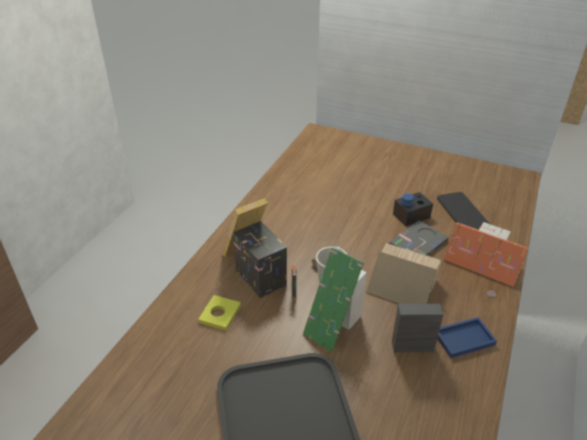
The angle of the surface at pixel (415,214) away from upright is 1°.
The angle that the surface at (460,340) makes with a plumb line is 90°.
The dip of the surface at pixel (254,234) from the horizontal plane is 0°.
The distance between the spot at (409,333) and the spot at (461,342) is 12.0 cm.
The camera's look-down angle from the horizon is 38°.
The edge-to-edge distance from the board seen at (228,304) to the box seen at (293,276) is 10.4 cm.
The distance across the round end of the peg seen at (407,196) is 2.7 cm.
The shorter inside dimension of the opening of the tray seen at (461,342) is 5.2 cm.
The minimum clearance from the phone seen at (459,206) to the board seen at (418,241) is 5.1 cm.
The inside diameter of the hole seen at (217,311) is 2.9 cm.
